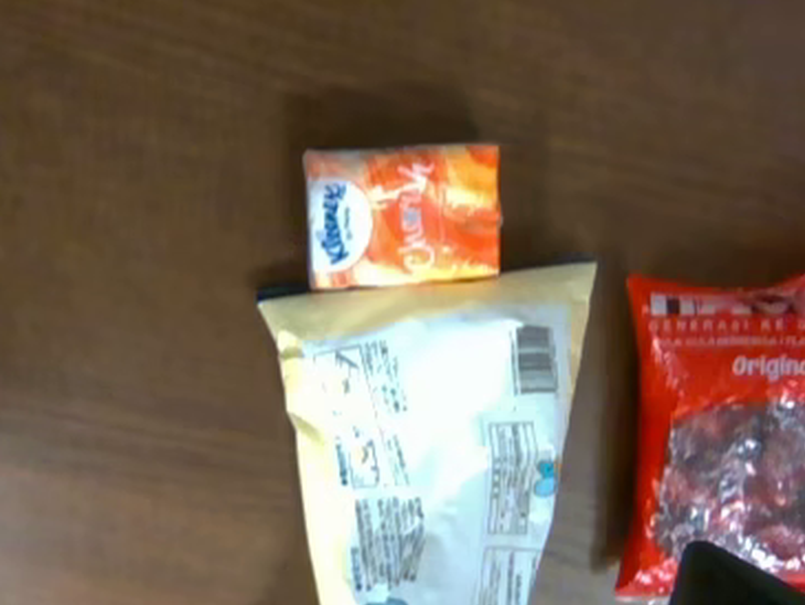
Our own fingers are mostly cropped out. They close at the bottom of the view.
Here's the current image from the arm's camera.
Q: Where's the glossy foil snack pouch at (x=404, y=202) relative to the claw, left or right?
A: Right
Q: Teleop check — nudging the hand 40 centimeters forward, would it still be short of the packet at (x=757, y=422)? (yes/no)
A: No
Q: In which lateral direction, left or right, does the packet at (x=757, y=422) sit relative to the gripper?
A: Right
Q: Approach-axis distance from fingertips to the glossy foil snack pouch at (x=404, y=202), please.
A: 7.6 inches
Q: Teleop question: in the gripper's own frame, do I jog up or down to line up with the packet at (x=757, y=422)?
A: Down
